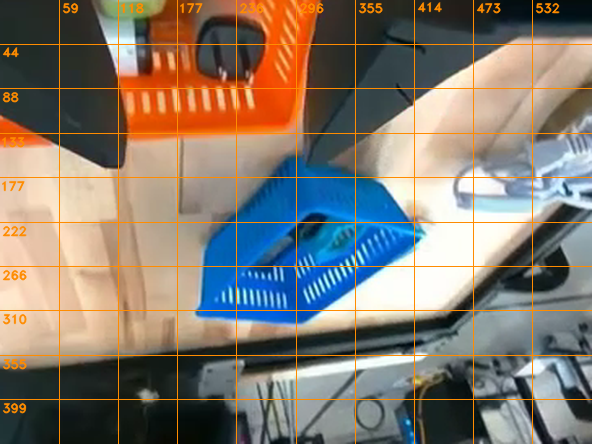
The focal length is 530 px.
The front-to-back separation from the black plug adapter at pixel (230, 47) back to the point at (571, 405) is 396.3 cm.
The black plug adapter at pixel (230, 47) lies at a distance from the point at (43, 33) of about 16.6 cm.
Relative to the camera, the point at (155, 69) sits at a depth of 24.4 cm.
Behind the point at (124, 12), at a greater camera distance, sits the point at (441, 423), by 404.6 cm.
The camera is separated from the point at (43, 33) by 7.2 cm.
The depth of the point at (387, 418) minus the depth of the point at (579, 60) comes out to 468.8 cm.
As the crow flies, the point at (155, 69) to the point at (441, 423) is 452.1 cm.
